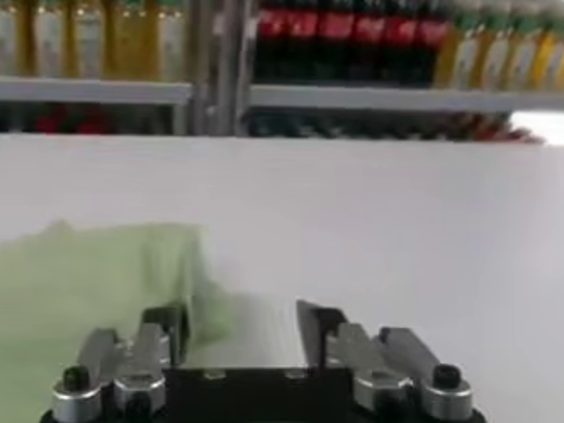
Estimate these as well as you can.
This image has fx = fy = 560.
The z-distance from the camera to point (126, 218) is 0.365 m.
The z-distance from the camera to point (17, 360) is 0.245 m.
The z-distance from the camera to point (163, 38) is 0.999 m.
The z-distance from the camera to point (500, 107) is 1.287 m.
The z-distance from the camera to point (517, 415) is 0.262 m.
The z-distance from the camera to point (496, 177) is 0.544 m.
